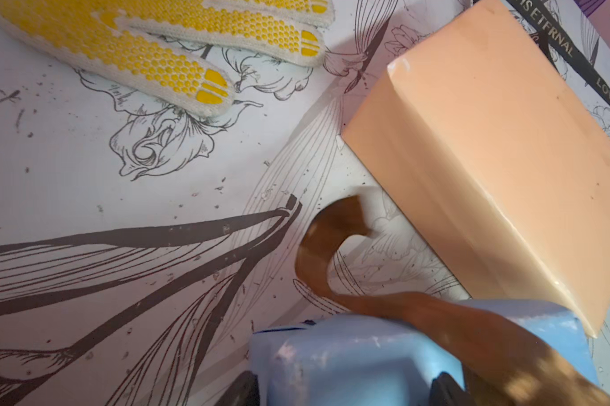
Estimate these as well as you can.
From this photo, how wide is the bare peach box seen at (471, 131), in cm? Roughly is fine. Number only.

17

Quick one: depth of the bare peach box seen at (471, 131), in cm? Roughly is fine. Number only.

16

